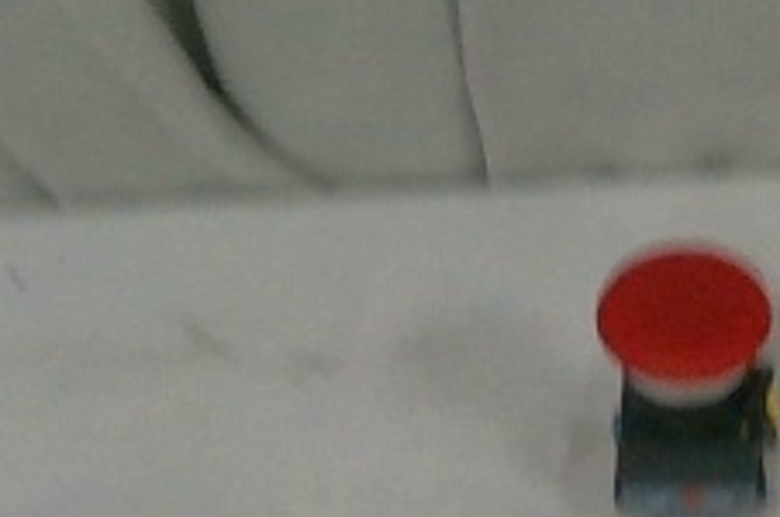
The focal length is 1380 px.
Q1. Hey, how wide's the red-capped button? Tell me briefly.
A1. I'd estimate 1.5 inches.

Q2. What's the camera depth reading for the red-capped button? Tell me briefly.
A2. Its depth is about 11.7 inches.

